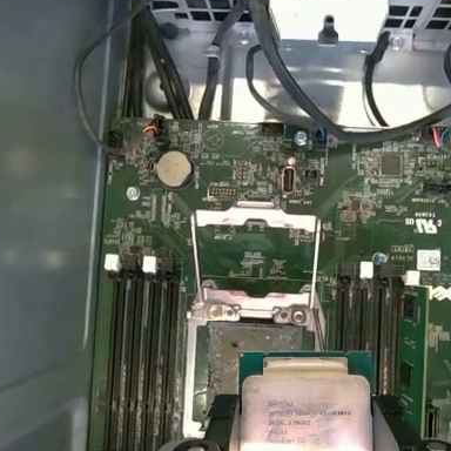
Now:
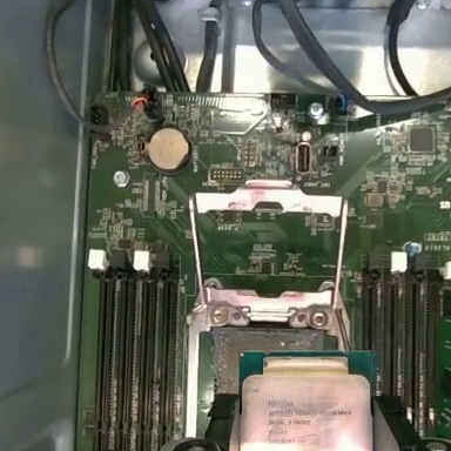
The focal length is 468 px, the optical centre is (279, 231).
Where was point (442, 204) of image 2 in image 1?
[407, 221]
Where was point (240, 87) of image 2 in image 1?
[236, 115]
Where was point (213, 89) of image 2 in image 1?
[213, 116]
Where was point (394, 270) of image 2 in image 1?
[362, 277]
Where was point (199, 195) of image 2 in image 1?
[198, 212]
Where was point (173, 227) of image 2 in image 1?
[176, 235]
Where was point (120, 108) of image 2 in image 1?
[133, 132]
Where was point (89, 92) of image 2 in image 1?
[107, 118]
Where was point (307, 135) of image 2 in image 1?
[292, 160]
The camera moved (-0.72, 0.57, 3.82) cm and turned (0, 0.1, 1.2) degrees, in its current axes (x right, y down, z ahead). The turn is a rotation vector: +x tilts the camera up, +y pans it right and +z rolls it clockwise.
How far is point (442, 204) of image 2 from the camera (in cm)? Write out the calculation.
In image 1: (407, 221)
Lens distortion: small
Without the rotation = (407, 221) rotated by (0, -0.1, -1.2) degrees = (406, 218)
Parallax in x = 406 - 442 = -36 px
Pixels from centre = 406 - 279 = 127 px
Depth = (focal length * move right - pixels from centre * move ahead) / parallax = (468 * (-0.72) - 127 * 3.82) / (-36) = (-336.96 - 485.14) / (-36) = -822.1 / (-36) = 22.8 cm
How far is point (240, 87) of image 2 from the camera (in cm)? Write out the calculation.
In image 1: (236, 115)
Lens distortion: small
Without the rotation = (236, 115) rotated by (0, -0.1, -1.2) degrees = (233, 116)
Parallax in y = 116 - 87 = 29 px
Pixels from centre = 116 - 231 = -115 px
Depth = (focal length * move down - pixels from centre * move ahead) / parallax = (468 * 0.57 - (-115) * 3.82) / 29 = (266.76 - (-439.3)) / 29 = 706.06 / 29 = 24.3 cm
